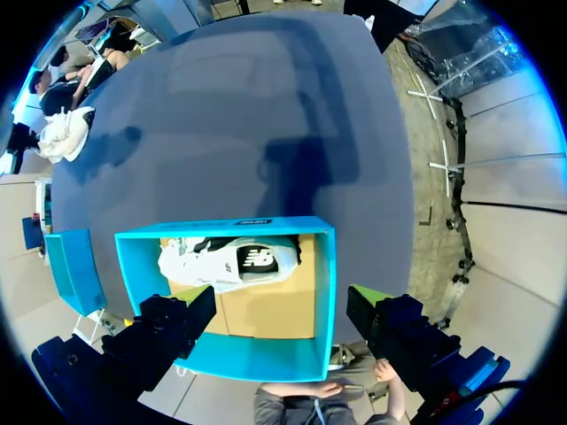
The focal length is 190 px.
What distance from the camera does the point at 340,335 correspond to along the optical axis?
0.385 metres

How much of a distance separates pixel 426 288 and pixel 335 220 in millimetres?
1468

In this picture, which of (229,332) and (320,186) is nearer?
(320,186)

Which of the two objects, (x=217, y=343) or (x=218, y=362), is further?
(x=217, y=343)

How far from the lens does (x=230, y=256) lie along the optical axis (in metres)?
0.271

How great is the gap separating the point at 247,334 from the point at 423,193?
4.511 ft

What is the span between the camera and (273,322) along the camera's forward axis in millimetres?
381

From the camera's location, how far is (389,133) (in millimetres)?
338

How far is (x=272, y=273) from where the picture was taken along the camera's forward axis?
30.1 cm

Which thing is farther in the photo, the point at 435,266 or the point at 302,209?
the point at 435,266

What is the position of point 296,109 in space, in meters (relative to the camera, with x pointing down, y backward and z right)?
(-0.223, -0.343, 0.030)

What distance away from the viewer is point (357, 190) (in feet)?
1.158

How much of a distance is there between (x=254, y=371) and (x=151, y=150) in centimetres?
55.4

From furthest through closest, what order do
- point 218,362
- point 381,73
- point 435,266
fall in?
point 435,266
point 381,73
point 218,362

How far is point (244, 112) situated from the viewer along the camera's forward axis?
13.72 inches

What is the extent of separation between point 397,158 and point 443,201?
1.242 m

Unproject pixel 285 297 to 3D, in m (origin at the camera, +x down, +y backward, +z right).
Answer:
(0.174, -0.374, 0.008)

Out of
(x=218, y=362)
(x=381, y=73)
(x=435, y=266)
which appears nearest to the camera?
(x=218, y=362)

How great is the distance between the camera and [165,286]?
1.231 ft

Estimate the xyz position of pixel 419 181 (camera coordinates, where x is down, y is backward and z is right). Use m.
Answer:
(-0.254, -1.063, 0.984)

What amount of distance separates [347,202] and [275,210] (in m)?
0.145

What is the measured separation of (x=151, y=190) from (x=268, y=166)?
0.959ft

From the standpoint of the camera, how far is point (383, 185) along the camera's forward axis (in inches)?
13.75
